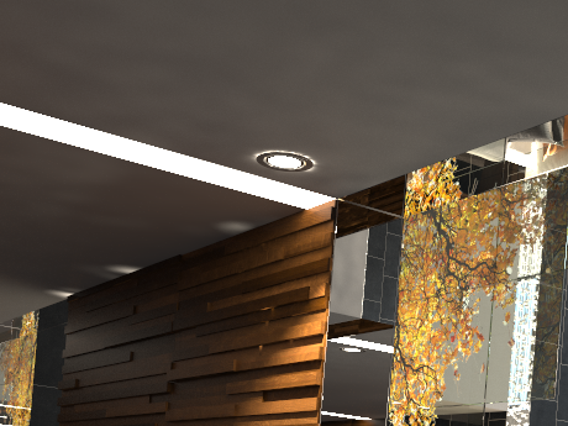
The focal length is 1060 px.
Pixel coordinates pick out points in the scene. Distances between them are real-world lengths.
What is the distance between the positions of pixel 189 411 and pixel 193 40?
221cm

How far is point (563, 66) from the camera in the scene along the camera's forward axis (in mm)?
2831

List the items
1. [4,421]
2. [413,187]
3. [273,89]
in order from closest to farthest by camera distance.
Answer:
[273,89] < [413,187] < [4,421]

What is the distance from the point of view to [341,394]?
12.9 ft

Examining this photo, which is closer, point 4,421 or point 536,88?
point 536,88

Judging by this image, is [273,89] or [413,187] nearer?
[273,89]

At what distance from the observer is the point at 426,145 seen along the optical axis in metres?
3.46

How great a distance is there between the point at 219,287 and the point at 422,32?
2.23 metres

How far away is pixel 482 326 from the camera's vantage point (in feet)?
16.6

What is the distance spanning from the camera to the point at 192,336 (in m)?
4.90

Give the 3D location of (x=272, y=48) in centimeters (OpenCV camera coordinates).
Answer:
(-3, -40, 292)

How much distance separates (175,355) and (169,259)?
1.60ft

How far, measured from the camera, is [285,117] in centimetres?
336

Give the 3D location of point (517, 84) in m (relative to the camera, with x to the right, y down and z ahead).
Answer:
(0.62, -0.33, 2.96)

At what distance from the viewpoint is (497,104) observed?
310cm

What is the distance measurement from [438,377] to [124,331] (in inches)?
64.7

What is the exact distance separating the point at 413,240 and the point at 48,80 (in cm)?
282

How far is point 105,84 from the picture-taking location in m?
3.27

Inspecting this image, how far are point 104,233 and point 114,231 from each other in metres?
0.08

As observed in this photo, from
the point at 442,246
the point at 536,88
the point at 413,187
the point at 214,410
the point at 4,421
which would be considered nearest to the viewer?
the point at 536,88

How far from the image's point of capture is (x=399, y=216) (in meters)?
4.24

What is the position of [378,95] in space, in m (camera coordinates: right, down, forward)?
(0.26, -0.31, 3.13)
